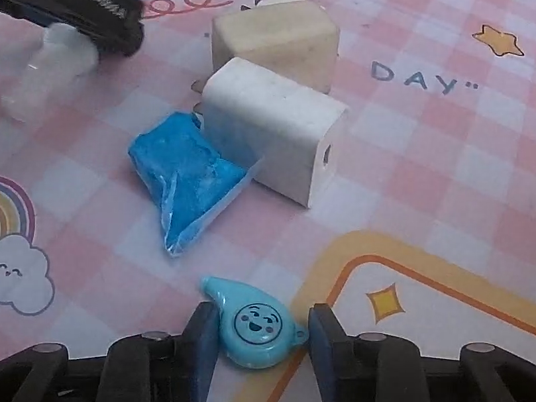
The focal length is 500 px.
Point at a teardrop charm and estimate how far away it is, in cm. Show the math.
Pixel: (253, 328)
Opposite edges: (209, 277), (282, 361)
Size in the image = √((282 - 209)² + (361 - 277)²) = 111 px
Real size ≈ 3.8 cm
Distance = focal length · real size / size in the image = 500 · 3.8 / 111 = 17.1 cm
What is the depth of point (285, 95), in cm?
17.7
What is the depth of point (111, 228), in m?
0.19
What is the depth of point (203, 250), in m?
0.19
